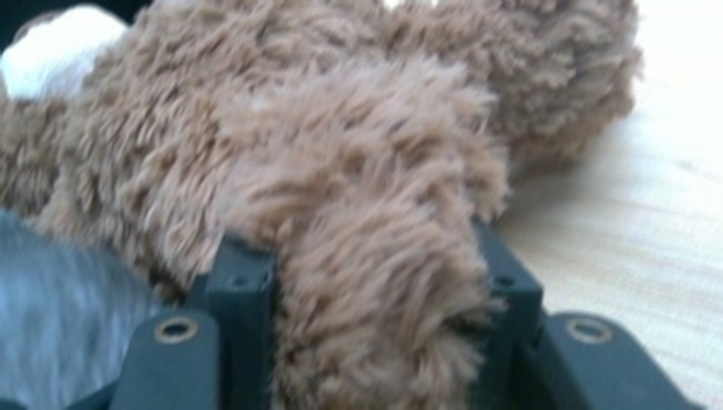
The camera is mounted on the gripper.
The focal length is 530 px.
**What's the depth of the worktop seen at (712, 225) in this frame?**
18.0 centimeters

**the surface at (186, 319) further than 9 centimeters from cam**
No

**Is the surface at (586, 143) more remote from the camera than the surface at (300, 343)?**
Yes

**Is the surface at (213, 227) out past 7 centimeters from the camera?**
Yes

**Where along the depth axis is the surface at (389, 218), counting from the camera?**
8.2 centimeters

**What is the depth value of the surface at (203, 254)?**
9.3 centimeters

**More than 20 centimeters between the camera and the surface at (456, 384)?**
No

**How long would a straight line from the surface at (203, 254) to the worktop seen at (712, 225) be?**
16.5 centimeters

